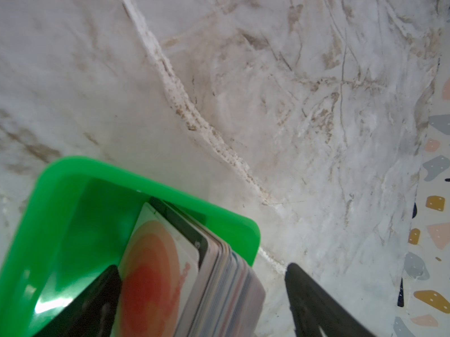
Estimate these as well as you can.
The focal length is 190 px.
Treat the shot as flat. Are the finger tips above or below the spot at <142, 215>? In the shot, the finger tips are below the spot at <142, 215>.
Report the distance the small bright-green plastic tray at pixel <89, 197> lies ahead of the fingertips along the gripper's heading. It's 2.0 centimeters.
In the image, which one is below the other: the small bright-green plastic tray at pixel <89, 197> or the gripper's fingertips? In the image, the gripper's fingertips are below the small bright-green plastic tray at pixel <89, 197>.
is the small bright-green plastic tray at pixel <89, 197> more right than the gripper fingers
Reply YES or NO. NO
